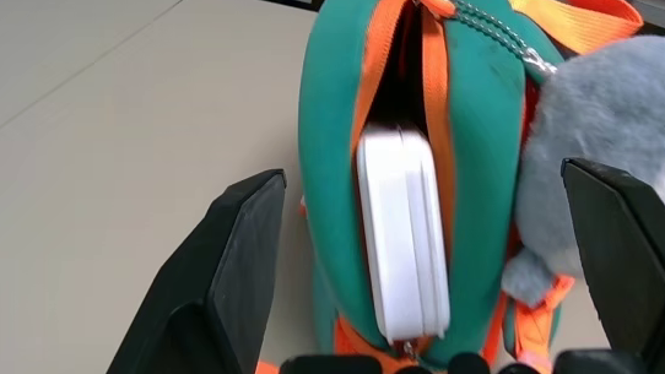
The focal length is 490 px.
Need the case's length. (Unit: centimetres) 8
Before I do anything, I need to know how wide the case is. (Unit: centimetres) 3
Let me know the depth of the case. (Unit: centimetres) 18
